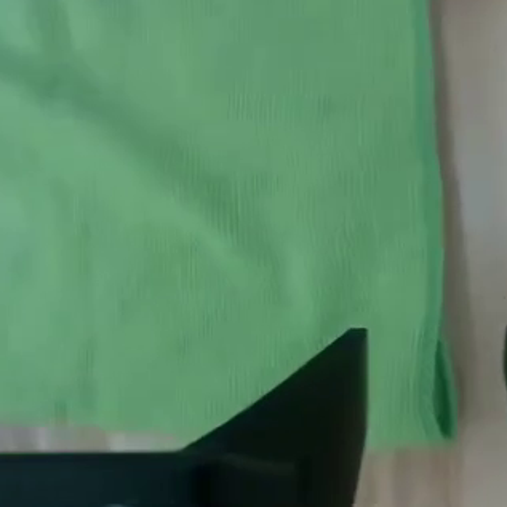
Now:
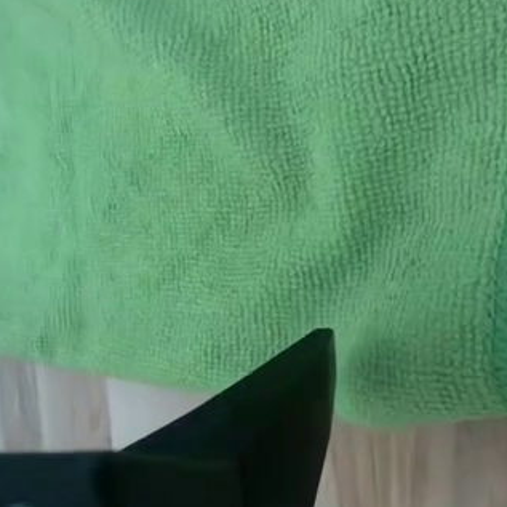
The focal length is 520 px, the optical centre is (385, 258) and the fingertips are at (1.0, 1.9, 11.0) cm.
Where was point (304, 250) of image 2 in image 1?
[285, 333]
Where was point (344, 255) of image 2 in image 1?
[316, 337]
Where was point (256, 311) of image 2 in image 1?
[247, 378]
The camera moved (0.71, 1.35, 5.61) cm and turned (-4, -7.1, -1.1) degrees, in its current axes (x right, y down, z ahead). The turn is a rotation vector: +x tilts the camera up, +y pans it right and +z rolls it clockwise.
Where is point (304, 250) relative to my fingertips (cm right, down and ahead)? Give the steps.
Same point in image 1: (285, 333)
Lens distortion: small
Without the rotation = (285, 333) rotated by (4, 7.1, 1.1) degrees = (350, 294)
Disparity in x = 350 - 304 = 46 px
Pixels from centre = 350 - 385 = -35 px
Depth = (focal length × move right - pixels from centre × move ahead) / disparity = (520 × 0.71 - (-35) × 5.61) / 46 = (369.2 - (-196.35)) / 46 = 565.55 / 46 = 12.3 cm
Right of the camera = (x - centre x) × depth / focal length = (304 - 385) × 12.3 / 520 = -1.9 cm
Down from the camera = (y - centre y) × depth / focal length = (250 - 258) × 12.3 / 520 = -0.2 cm
From the fingertips = (right, down, depth) - fingertips = (-1.9, -0.2, 12.3) - (1.0, 1.9, 11.0) = (-2.9, -2.1, 1.3) cm
Between the fingers? no
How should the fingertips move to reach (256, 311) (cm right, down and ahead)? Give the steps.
Same point in image 1: (247, 378)
Lens distortion: small
Without the rotation = (247, 378) rotated by (4, 7.1, 1.1) degrees = (314, 336)
Disparity in x = 314 - 256 = 58 px
Pixels from centre = 314 - 385 = -71 px
Depth = (focal length × move right - pixels from centre × move ahead) / disparity = (520 × 0.71 - (-71) × 5.61) / 58 = (369.2 - (-398.31)) / 58 = 767.51 / 58 = 13.2 cm
Right of the camera = (x - centre x) × depth / focal length = (256 - 385) × 13.2 / 520 = -3.3 cm
Down from the camera = (y - centre y) × depth / focal length = (311 - 258) × 13.2 / 520 = 1.3 cm
From the fingertips = (right, down, depth) - fingertips = (-3.3, 1.3, 13.2) - (1.0, 1.9, 11.0) = (-4.3, -0.6, 2.2) cm
Between the fingers? no
